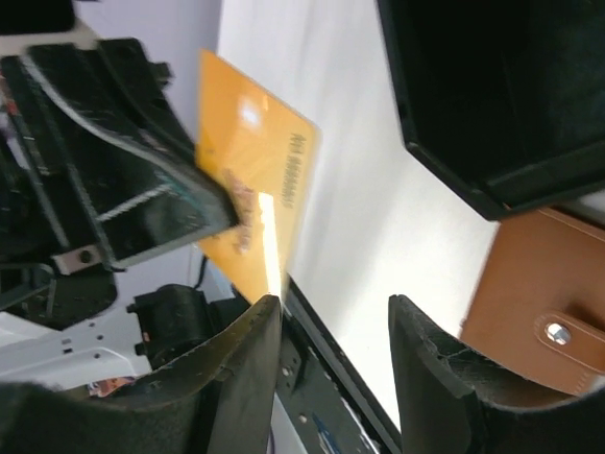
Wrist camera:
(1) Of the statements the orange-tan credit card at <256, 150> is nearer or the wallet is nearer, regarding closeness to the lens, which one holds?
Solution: the orange-tan credit card is nearer
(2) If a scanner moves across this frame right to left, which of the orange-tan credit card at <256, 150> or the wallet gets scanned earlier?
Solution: the wallet
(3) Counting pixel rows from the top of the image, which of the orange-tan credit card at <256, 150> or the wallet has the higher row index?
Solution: the wallet
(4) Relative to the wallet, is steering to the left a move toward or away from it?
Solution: away from
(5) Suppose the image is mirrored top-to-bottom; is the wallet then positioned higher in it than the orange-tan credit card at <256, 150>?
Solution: yes
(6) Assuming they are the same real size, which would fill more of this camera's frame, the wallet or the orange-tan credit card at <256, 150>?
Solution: the orange-tan credit card
